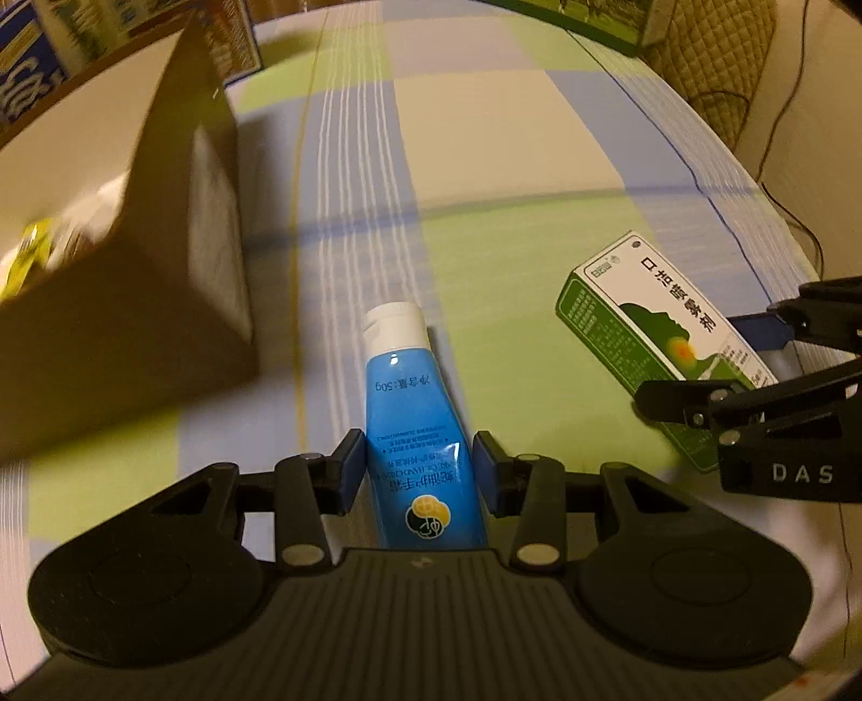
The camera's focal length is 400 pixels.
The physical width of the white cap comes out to 2.7 centimeters.
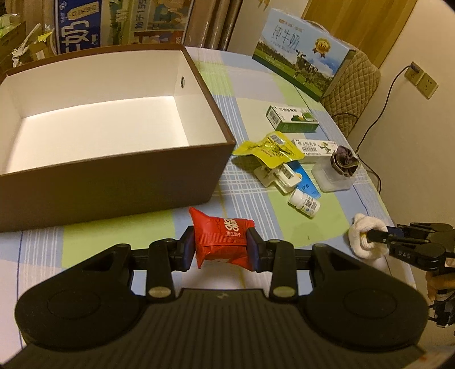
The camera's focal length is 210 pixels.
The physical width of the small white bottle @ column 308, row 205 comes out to 2.7 centimeters.
